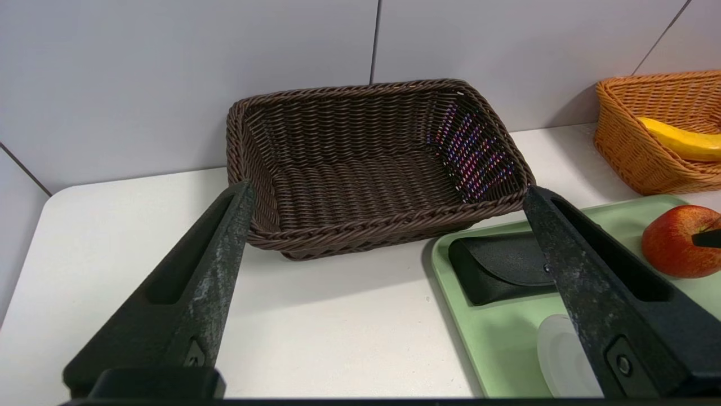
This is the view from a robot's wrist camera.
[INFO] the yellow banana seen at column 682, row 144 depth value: 20.0 inches
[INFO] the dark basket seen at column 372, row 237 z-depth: 13.3 inches
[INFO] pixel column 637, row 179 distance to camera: 19.4 inches
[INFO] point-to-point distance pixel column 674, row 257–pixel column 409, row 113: 13.3 inches
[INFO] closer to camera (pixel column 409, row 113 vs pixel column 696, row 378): pixel column 696, row 378
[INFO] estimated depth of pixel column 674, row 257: 15.4 inches
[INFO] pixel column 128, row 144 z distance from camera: 16.6 inches
